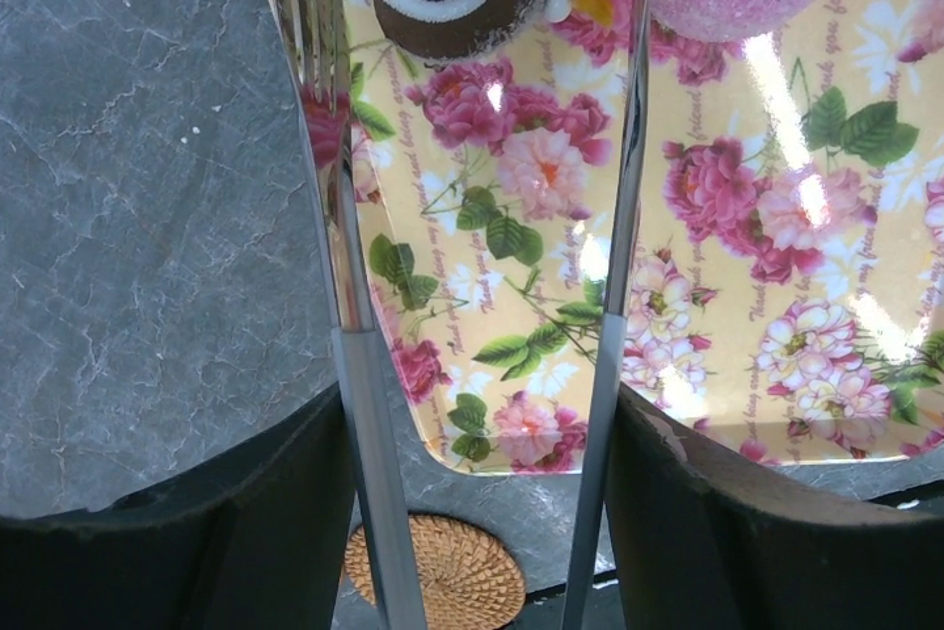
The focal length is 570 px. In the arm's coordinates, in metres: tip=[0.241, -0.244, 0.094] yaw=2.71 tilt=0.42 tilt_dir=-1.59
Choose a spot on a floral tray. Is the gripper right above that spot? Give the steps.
Floral tray: pixel (837, 183)
Going straight down, the gripper lands at: (514, 267)
Error right in the picture ~ 0.105 m
Error up in the picture ~ 0.037 m
Picture right, in the arm's axes = (cos(yaw), sin(yaw)) = (cos(2.71), sin(2.71)) = (-0.908, 0.418)
Picture up, in the arm's axes = (-sin(yaw), cos(yaw)) = (-0.418, -0.908)
Move = error right * picture right + error up * picture up = 0.105 * (-0.908, 0.418) + 0.037 * (-0.418, -0.908) = (-0.111, 0.010) m
New position = tip + move = (0.241, -0.244) + (-0.111, 0.010) = (0.130, -0.234) m
Length of the move = sqrt((-0.111)**2 + 0.010**2) = 0.111 m
Lined up (within 0.02 m)? 0.111 >= 0.02, so no
